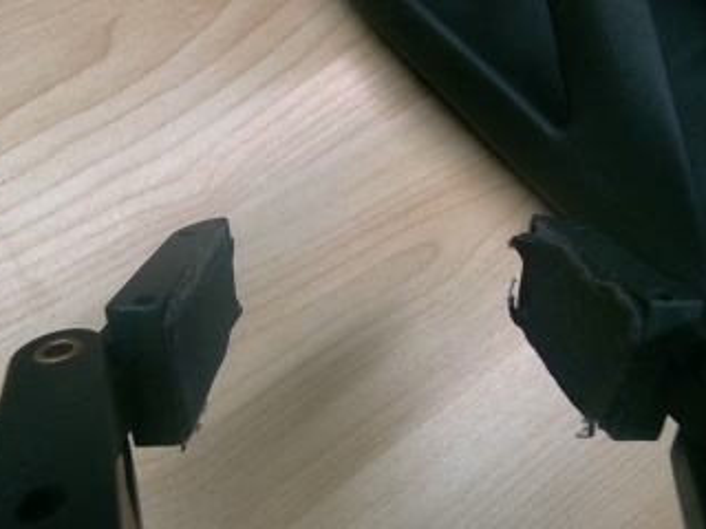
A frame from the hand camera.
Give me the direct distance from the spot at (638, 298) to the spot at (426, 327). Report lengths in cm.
8.7

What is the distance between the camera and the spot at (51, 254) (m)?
0.148

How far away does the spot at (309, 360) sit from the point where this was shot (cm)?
15.0

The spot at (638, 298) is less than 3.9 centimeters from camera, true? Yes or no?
No

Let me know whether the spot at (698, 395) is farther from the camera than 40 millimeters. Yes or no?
Yes

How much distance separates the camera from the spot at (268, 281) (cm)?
15.5

